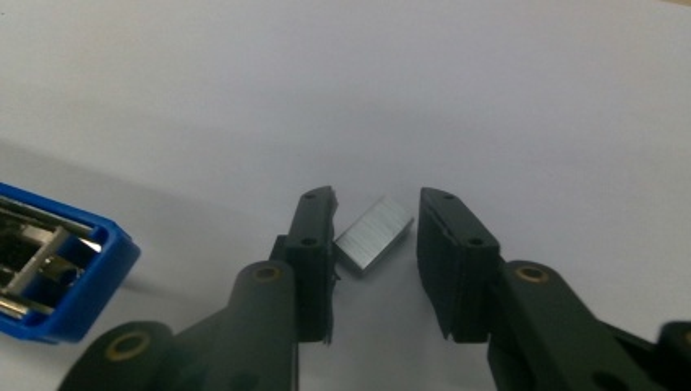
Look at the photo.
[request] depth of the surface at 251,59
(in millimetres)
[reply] 153 millimetres
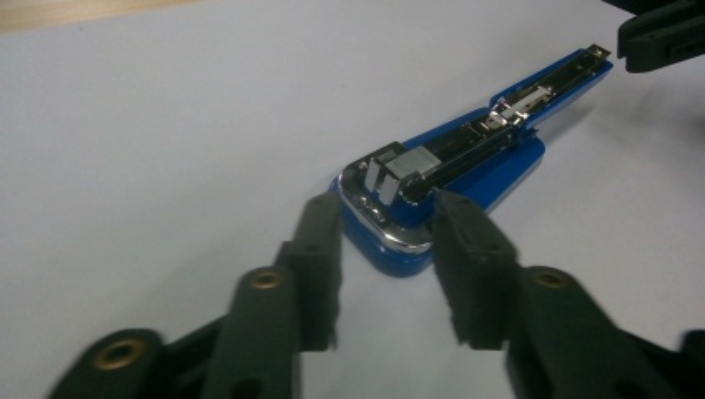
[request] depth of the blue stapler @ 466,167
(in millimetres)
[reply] 166 millimetres
